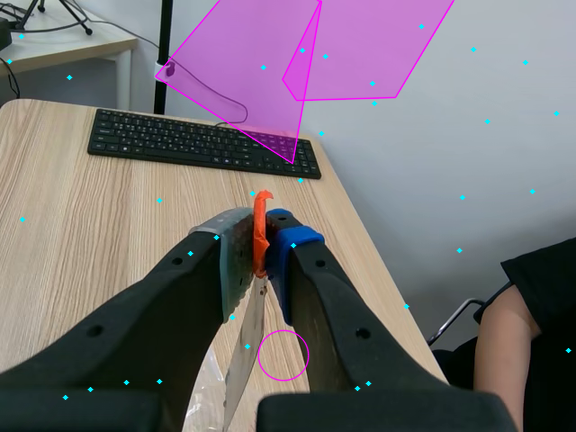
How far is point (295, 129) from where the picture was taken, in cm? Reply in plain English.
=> Point (295, 129) is at a depth of 83.3 cm.
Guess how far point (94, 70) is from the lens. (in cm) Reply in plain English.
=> The image puts point (94, 70) at a depth of 89.2 cm.
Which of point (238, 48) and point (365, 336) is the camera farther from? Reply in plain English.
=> Of the two, point (238, 48) and point (365, 336), the farther is point (238, 48).
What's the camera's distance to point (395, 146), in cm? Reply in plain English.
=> The estimated depth of point (395, 146) from the camera is 74.9 cm.
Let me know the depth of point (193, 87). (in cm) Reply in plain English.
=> From the lens, point (193, 87) is about 89.9 cm away.
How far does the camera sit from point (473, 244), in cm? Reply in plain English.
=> The distance from the camera to point (473, 244) is 78.1 cm.
